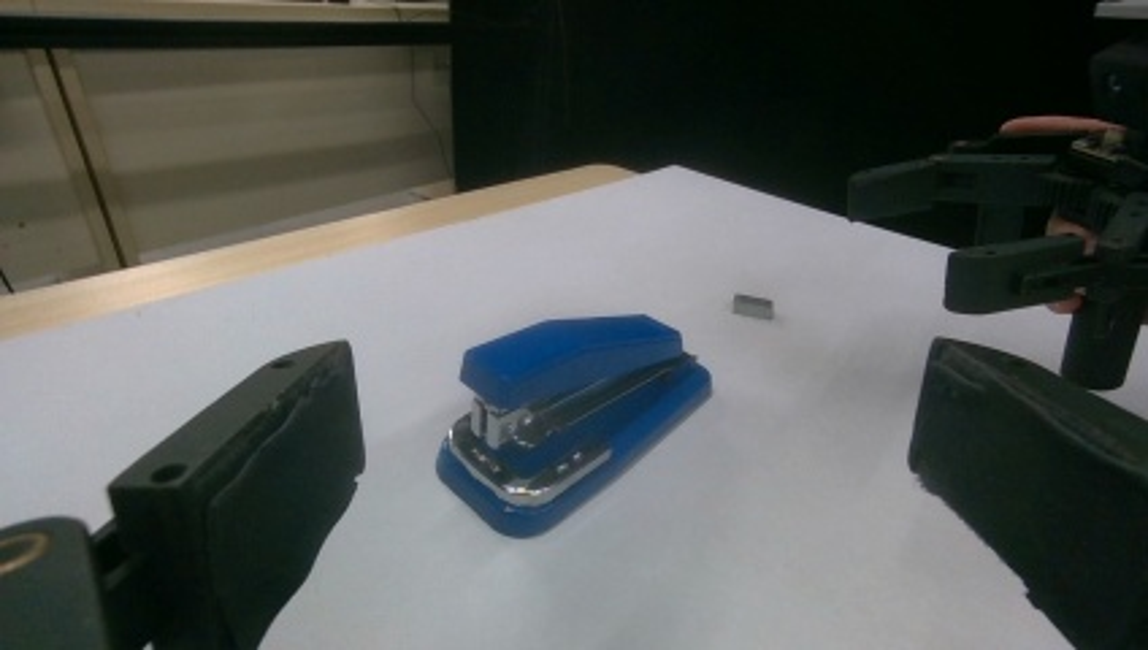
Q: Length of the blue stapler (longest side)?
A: Approximately 11.3cm.
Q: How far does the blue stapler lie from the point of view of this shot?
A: Maybe 22.4cm.
